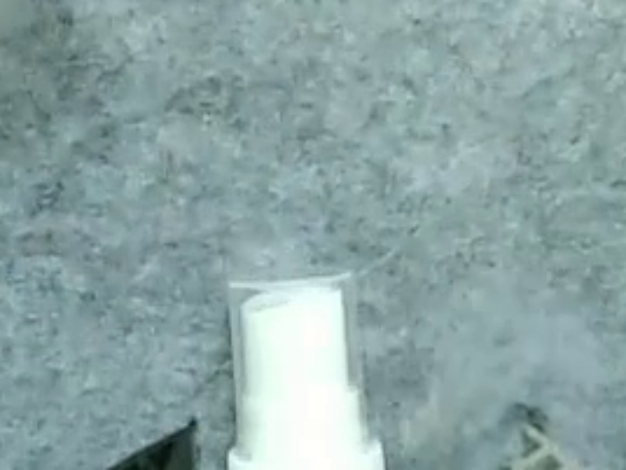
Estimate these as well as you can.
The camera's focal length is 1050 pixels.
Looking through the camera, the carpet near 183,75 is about 14.9 cm away.
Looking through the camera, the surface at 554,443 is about 15.7 cm away.
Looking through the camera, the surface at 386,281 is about 15.3 cm away.
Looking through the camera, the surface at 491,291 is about 15.4 cm away.
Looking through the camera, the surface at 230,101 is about 14.9 cm away.
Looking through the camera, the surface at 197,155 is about 15.0 cm away.
